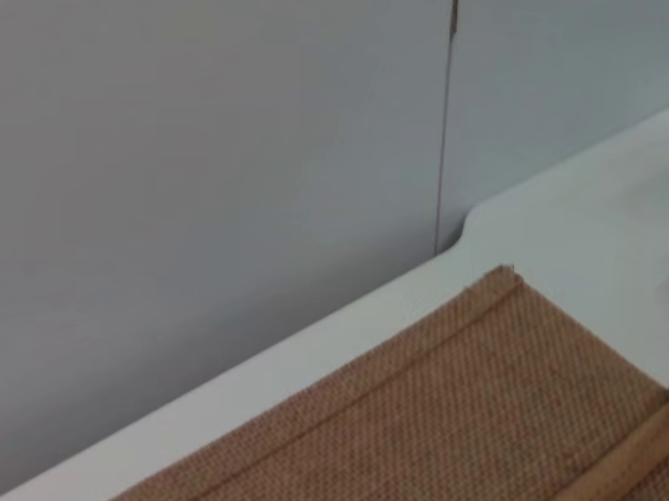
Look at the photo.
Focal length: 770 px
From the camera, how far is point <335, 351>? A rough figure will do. 36 cm.
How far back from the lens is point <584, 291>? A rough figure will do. 40 cm.
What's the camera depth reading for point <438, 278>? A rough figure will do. 41 cm.
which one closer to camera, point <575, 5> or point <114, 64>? Point <114, 64>.
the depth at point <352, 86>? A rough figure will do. 37 cm.
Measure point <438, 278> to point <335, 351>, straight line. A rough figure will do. 8 cm.
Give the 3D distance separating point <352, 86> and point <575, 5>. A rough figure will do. 19 cm.
